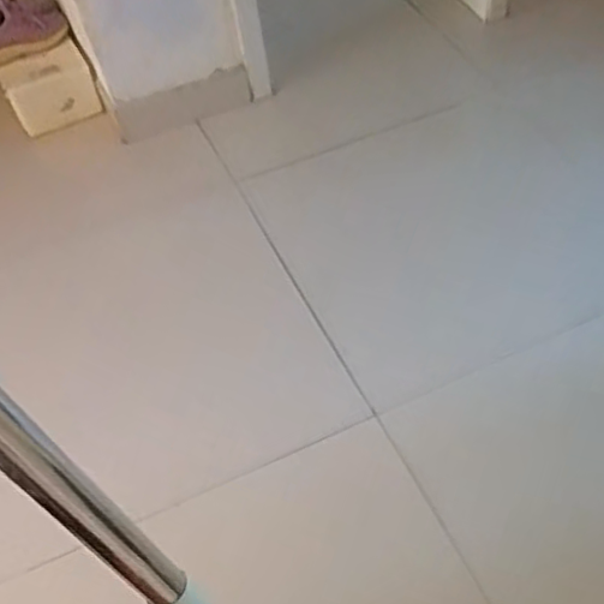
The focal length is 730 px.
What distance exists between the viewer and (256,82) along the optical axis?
2160 mm

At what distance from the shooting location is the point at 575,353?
161.4 centimetres

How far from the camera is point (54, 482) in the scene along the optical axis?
303 mm

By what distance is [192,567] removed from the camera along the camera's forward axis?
4.613 feet

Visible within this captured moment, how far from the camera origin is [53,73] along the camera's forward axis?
2156 mm

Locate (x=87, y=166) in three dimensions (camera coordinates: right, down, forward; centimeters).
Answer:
(-57.6, -34.9, 214.9)

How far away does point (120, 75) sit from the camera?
6.822 feet

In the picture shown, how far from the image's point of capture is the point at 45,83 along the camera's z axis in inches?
85.28

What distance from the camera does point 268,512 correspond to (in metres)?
1.503

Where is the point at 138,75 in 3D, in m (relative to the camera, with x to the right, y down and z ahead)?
(-0.412, -0.570, 2.072)

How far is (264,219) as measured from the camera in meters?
2.034
